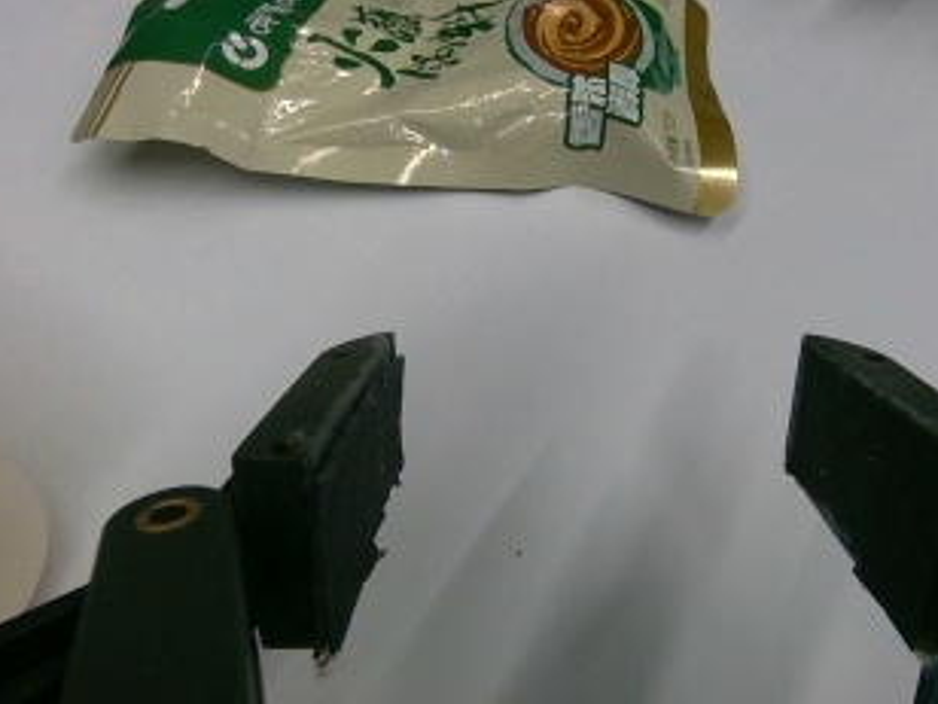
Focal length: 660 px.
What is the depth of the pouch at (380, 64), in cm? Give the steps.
Real size ≈ 17.4 cm
Edges: (124, 39), (717, 99)
Size in pixels = √((717 - 124)² + (99 - 39)²) = 596 px
Distance = focal length × real size / size in pixels = 660 × 17.4 / 596 = 19.3 cm
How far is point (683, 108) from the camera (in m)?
0.192
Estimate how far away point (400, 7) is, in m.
0.225
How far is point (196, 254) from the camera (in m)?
0.172
